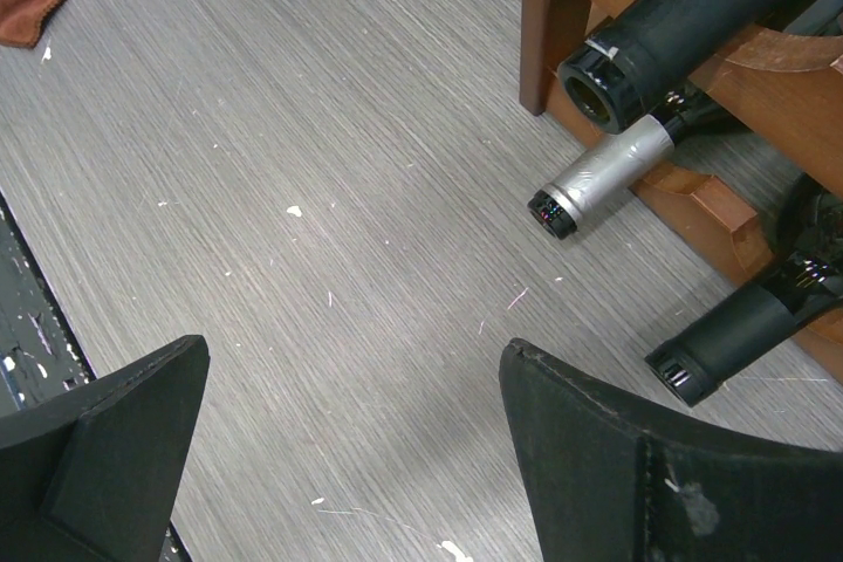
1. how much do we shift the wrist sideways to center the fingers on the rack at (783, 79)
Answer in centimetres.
It's 12.7 centimetres to the right.
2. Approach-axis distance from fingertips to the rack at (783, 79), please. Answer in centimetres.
Still 5.8 centimetres.
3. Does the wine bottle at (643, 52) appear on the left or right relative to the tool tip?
Easy: right.
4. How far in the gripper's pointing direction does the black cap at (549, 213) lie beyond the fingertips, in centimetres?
That'd be 10.8 centimetres.
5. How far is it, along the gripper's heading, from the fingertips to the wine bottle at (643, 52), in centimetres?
Roughly 5.9 centimetres.
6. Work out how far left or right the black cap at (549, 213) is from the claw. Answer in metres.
My estimate is 0.098 metres to the right.
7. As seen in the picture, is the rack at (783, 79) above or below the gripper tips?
The rack at (783, 79) appears above the gripper tips in the picture.
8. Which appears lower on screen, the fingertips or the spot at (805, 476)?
The spot at (805, 476) is lower in the 2D image.
